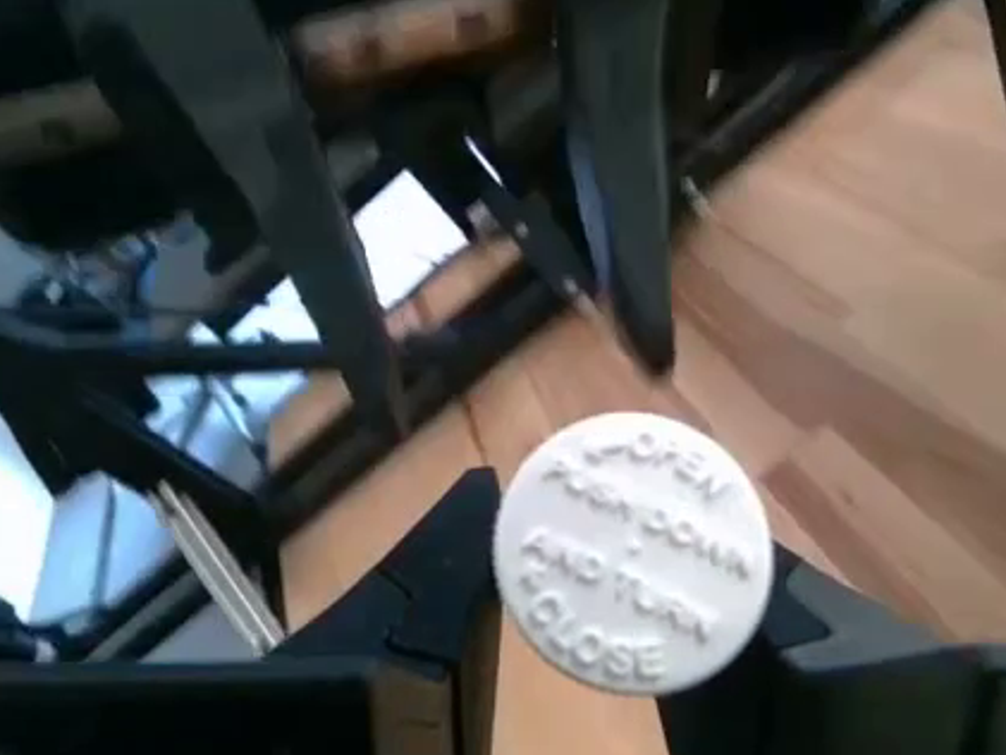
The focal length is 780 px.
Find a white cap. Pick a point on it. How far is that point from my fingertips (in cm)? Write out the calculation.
Where the fingertips would meet: pixel (570, 498), depth ≈ 10.9 cm
White cap: pixel (632, 548), depth ≈ 6.5 cm
Ahead = object depth - fingertip depth = 6.5 - 10.9 = -4.4 cm
Right of the fingertips ≈ 0.1 cm
Down from the fingertips ≈ -0.3 cm
Distance = sqrt(ahead^2 + right^2 + down^2) = sqrt((-4.4)^2 + 0.1^2 + (-0.3)^2) = 4.4 cm
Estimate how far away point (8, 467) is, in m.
2.932
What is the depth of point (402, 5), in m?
0.128
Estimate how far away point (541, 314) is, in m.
0.575
